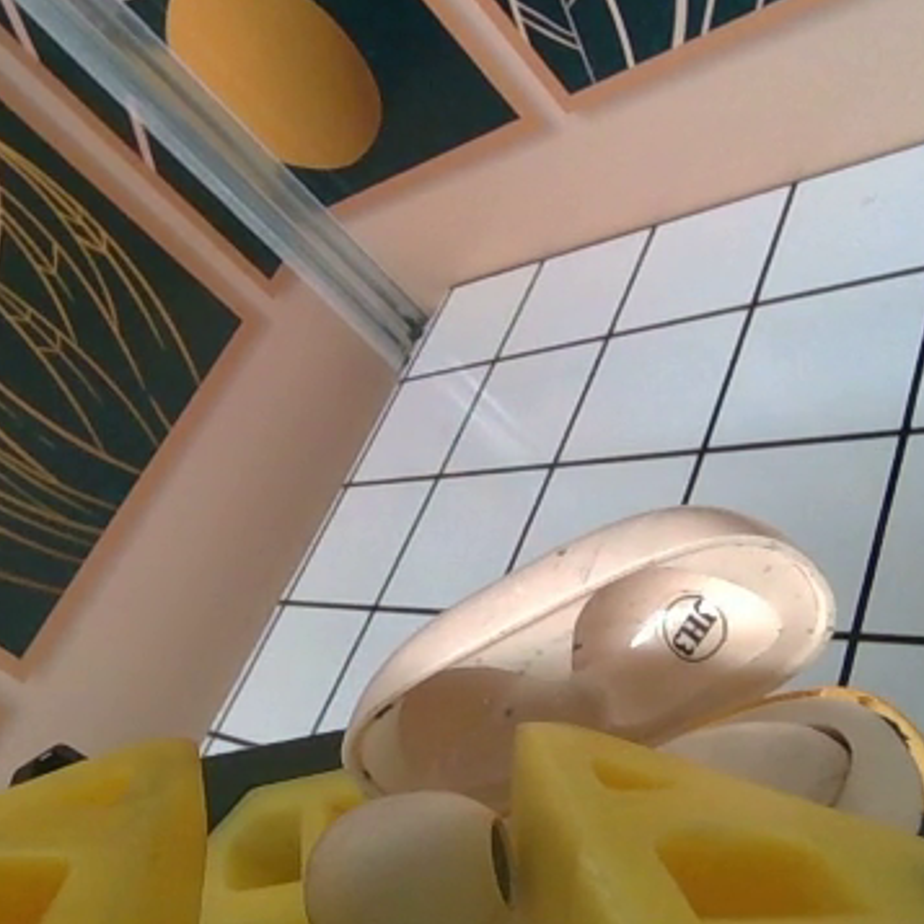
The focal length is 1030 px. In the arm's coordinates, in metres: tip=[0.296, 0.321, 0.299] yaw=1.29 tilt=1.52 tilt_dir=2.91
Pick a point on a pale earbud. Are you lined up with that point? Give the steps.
Pale earbud: pixel (407, 873)
Going straight down, the gripper lands at: (361, 791)
Error right in the picture ≈ 0.004 m
Error up in the picture ≈ -0.009 m
Picture right, in the arm's axes = (cos(yaw), sin(yaw)) = (cos(1.29), sin(1.29)) = (0.277, 0.961)
Picture up, in the arm's axes = (-sin(yaw), cos(yaw)) = (-0.961, 0.277)
Move = error right × picture right + error up × picture up = 0.004 × (0.277, 0.961) + (-0.009) × (-0.961, 0.277) = (0.010, 0.001) m
New position = tip + move = (0.296, 0.321) + (0.010, 0.001) = (0.306, 0.322) m
Distance to move = √(0.010² + 0.001²) = 0.010 m
Lined up (within 0.02 m)? 0.010 < 0.02, so yes
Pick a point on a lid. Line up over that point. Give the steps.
Lid: pixel (666, 619)
Going straight down, the gripper lands at: (361, 791)
Error right in the picture ≈ 0.028 m
Error up in the picture ≈ 0.013 m
Picture right, in the arm's axes = (cos(yaw), sin(yaw)) = (cos(1.29), sin(1.29)) = (0.277, 0.961)
Picture up, in the arm's axes = (-sin(yaw), cos(yaw)) = (-0.961, 0.277)
Move = error right × picture right + error up × picture up = 0.028 × (0.277, 0.961) + 0.013 × (-0.961, 0.277) = (-0.005, 0.031) m
New position = tip + move = (0.296, 0.321) + (-0.005, 0.031) = (0.291, 0.352) m
Distance to move = √((-0.005)² + 0.031²) = 0.031 m
Lined up to begin with (within 0.02 m)? 0.031 ≥ 0.02, so no
